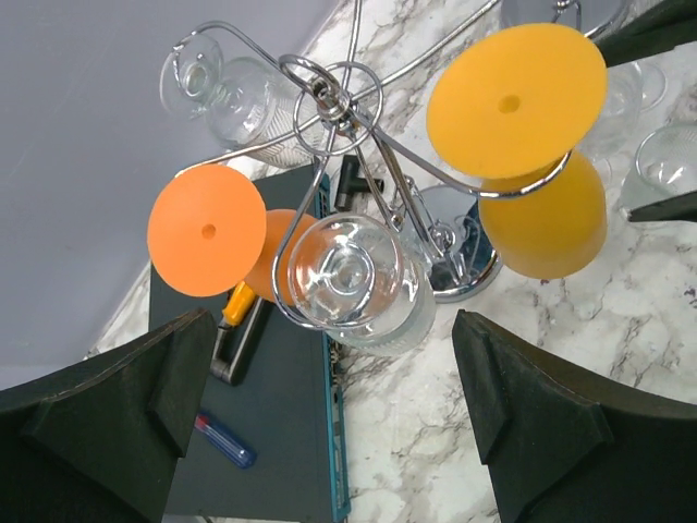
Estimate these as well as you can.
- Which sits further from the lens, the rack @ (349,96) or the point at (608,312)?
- The point at (608,312).
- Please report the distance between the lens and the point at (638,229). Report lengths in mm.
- 456 millimeters.
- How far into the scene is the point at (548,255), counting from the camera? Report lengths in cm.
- 27.4 centimeters.
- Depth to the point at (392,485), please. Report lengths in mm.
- 499 millimeters.
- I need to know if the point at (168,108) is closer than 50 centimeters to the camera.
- Yep.
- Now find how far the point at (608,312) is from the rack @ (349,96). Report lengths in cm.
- 37.6 centimeters.
